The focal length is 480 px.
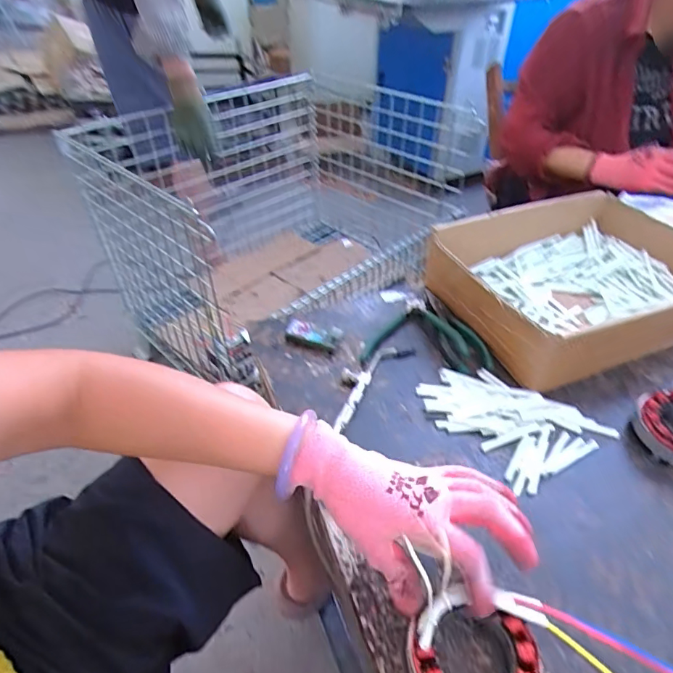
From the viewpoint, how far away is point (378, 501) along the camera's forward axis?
33.1cm

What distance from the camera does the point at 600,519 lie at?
0.42 m

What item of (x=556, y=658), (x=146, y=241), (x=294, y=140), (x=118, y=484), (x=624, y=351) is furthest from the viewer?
(x=294, y=140)

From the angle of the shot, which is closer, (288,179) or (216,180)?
(216,180)

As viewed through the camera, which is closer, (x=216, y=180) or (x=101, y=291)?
(x=216, y=180)

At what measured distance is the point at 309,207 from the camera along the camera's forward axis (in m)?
1.67

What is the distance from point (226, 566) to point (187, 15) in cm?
133.3

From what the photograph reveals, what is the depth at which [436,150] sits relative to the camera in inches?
50.77

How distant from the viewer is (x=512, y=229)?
2.240 ft

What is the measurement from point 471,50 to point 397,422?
5.772 feet

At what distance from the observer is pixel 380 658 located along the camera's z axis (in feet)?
1.14

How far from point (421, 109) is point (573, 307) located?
2.617 ft

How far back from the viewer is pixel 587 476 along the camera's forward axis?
0.46 meters

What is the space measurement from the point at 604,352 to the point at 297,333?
1.169 ft

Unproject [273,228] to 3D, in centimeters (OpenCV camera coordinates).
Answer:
(-22.4, -38.4, 167.8)

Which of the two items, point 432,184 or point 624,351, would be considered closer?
point 624,351

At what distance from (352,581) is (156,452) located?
7.40 inches

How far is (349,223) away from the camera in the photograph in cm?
166.4

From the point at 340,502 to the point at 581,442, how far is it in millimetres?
289

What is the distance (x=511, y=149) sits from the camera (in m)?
1.05

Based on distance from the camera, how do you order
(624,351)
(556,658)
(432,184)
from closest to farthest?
(556,658) → (624,351) → (432,184)

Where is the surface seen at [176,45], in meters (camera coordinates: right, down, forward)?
(-0.446, -0.812, 1.322)

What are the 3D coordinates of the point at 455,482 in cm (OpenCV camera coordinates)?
(8.9, 10.9, 35.7)
